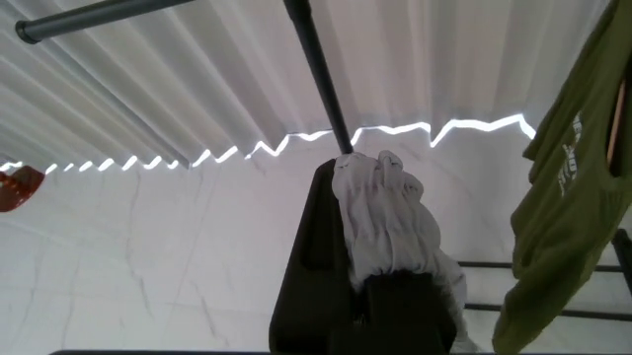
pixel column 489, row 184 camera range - 4.2 feet
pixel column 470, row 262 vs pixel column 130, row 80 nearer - pixel column 470, row 262
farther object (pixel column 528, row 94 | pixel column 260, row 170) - pixel column 260, row 170
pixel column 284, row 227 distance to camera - 4.8 feet
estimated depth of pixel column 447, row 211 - 4.2 feet
